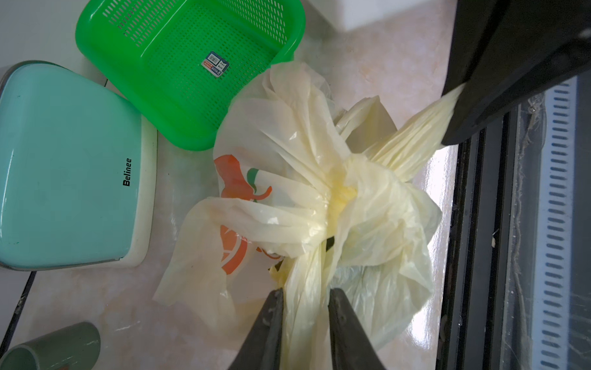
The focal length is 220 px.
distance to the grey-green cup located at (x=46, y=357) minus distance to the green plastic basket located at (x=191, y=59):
-11.7 cm
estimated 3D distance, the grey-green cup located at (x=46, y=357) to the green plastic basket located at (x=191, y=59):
49.6 cm
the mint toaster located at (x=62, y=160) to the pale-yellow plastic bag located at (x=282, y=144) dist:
34.2 cm
